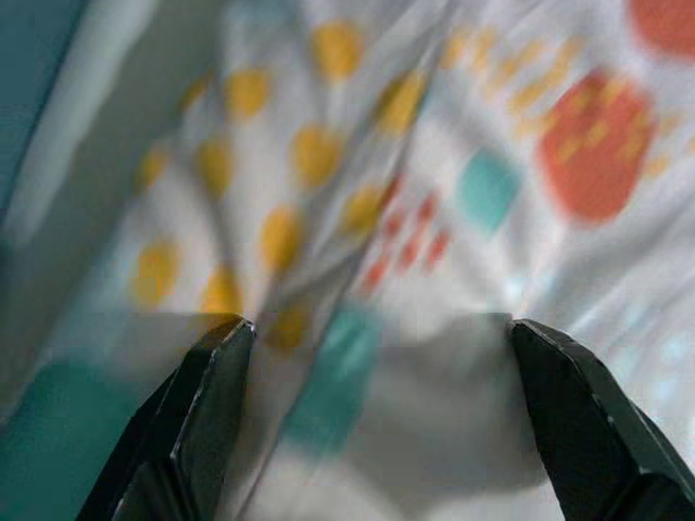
1. How far away does pixel <245, 353> sit from the point where this was shot?
About 0.097 m.
2. What's the spatial distance between pixel <594, 212> and pixel <463, 303>?
About 0.044 m.
3. How far does pixel <557, 456> lie from the point of view of this shot?
About 0.089 m.
4. What's the camera's distance to pixel <594, 212>?
About 0.116 m.
5. Find the distance between pixel <463, 303> and the camera.
About 0.109 m.
6. What's the distance to pixel <519, 368> from the camera position?
About 0.104 m.
7. Pixel <291, 237> from pixel <557, 456>, distance?
About 0.074 m.
8. Say the depth of pixel <291, 237>.
About 0.107 m.
